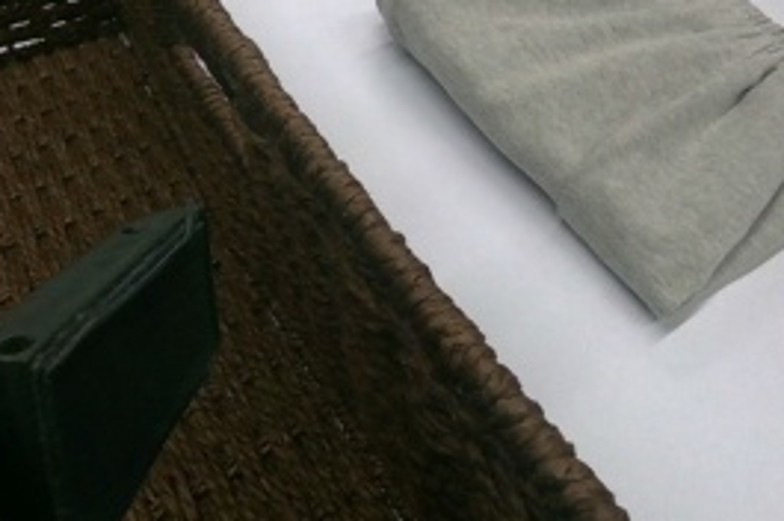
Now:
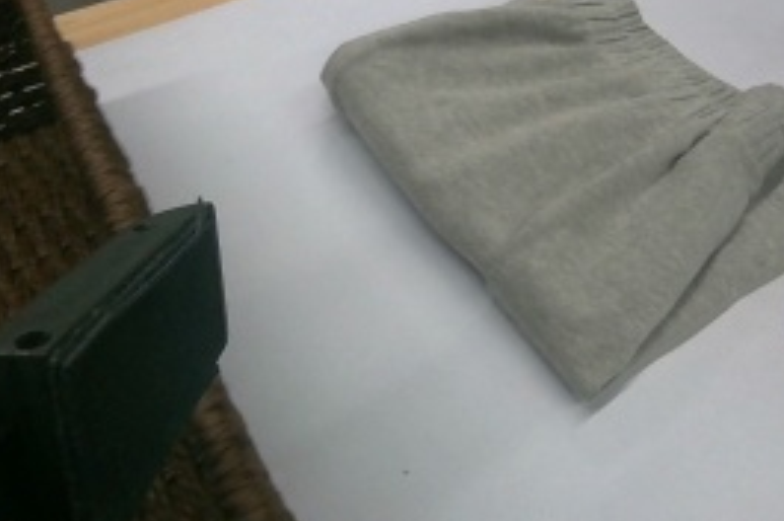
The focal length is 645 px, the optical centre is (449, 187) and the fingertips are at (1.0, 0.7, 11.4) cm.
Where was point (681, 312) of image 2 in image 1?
[753, 239]
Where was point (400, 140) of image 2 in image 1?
[466, 63]
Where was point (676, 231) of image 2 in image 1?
[750, 158]
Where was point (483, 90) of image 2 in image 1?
[546, 19]
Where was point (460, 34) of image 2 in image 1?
out of view
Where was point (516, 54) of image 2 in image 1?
out of view
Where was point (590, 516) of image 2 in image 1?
[672, 427]
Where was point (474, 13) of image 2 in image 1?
out of view
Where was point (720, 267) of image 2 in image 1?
out of view
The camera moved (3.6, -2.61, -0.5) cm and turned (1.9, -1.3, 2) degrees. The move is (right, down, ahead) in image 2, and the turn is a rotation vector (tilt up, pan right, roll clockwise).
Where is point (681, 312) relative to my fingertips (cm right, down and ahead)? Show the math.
Same point in image 1: (753, 239)
Lens distortion: small
Corrected for the turn = (753, 239) rotated by (-1.9, 1.3, -2) degrees = (774, 250)
Disparity in x = 774 - 681 = 93 px
Pixels from centre = 774 - 449 = 325 px
Depth = (focal length * move right - pixels from centre * move ahead) / disparity = (645 * 3.6 - 325 * (-0.5)) / 93 = (2322 - (-162.5)) / 93 = 2484.5 / 93 = 26.7 cm
Right of the camera = (x - centre x) * depth / focal length = (681 - 449) * 26.7 / 645 = 9.6 cm
Down from the camera = (y - centre y) * depth / focal length = (312 - 187) * 26.7 / 645 = 5.2 cm
Offset = (right, down, depth) - fingertips = (9.6, 5.2, 26.7) - (1.0, 0.7, 11.4) = (8.6, 4.5, 15.3) cm
Would closing now pinch that exact spot? no
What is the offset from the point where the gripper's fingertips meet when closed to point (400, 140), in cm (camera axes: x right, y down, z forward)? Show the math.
Same point in image 1: (466, 63)
Lens distortion: small
Corrected for the turn = (466, 63) rotated by (-1.9, 1.3, -2) degrees = (477, 84)
Disparity in x = 477 - 400 = 77 px
Pixels from centre = 477 - 449 = 28 px
Depth = (focal length * move right - pixels from centre * move ahead) / disparity = (645 * 3.6 - 28 * (-0.5)) / 77 = (2322 - (-14)) / 77 = 2336 / 77 = 30.3 cm
Right of the camera = (x - centre x) * depth / focal length = (400 - 449) * 30.3 / 645 = -2.3 cm
Down from the camera = (y - centre y) * depth / focal length = (140 - 187) * 30.3 / 645 = -2.2 cm
Offset = (right, down, depth) - fingertips = (-2.3, -2.2, 30.3) - (1.0, 0.7, 11.4) = (-3.3, -2.9, 18.9) cm
Would closing now pinch that exact spot? no
